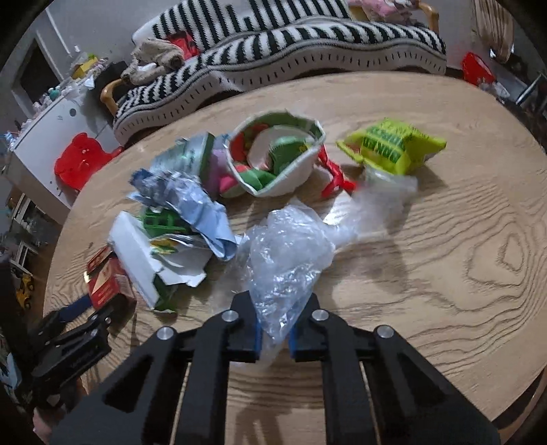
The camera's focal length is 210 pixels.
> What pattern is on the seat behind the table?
It has a black and white woven pattern with zigzag-like bands.
> Length of the straight line joining the yellow-green snack bag at x=393, y=147 and the point at x=277, y=154? [centimeters] Use a full sentence.
Between the yellow-green snack bag at x=393, y=147 and the point at x=277, y=154, the distance is 9.2cm.
> Compare the depth of the crumpled blue wrapper at x=191, y=205 and pixel x=278, y=277; which is closer to the camera? Use a full sentence.
When the crumpled blue wrapper at x=191, y=205 and pixel x=278, y=277 are compared by distance to the camera, the closer is pixel x=278, y=277.
> What's the distance to the yellow-green snack bag at x=393, y=147 from the camera position? [centimeters] Use a full sentence.
The camera is separated from the yellow-green snack bag at x=393, y=147 by 13.3cm.
> Can you tell how far the point at x=277, y=154 is from the camera? [centimeters] Use a full sentence.
The point at x=277, y=154 has a depth from the camera of 15.9cm.
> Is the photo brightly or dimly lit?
Fairly soft, moderate indoor light
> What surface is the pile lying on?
A light wooden tabletop
